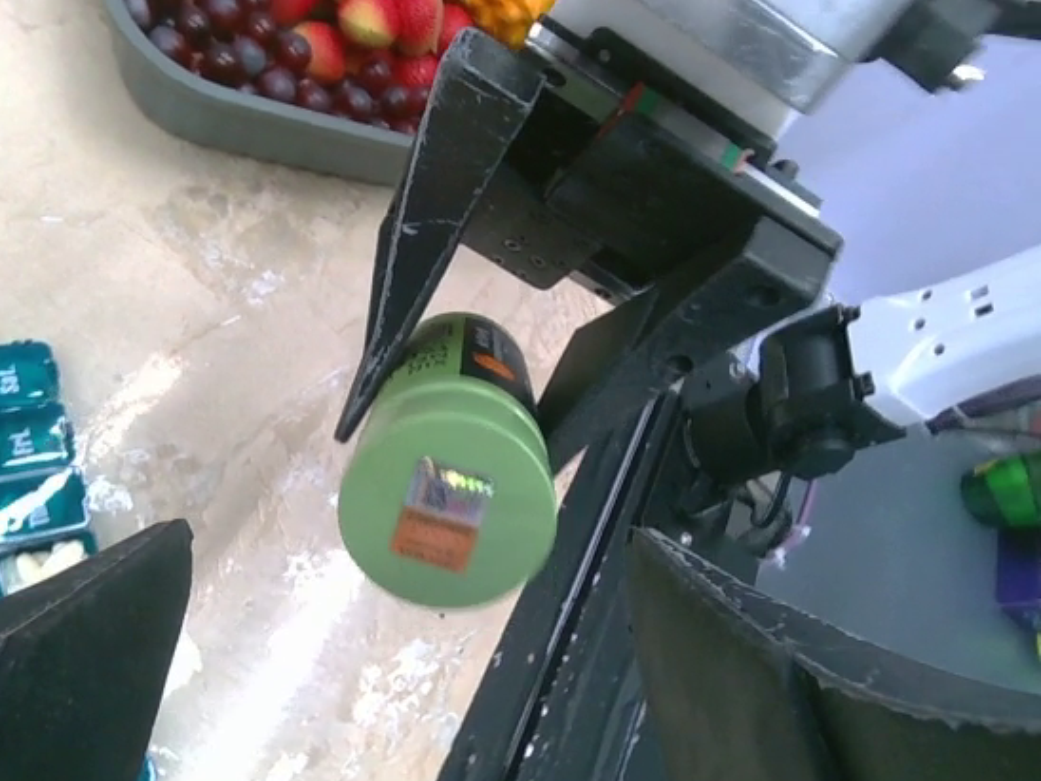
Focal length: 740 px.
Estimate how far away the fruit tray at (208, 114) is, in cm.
40.2
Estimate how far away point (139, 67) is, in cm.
36.7
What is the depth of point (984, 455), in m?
0.773
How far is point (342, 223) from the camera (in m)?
0.459
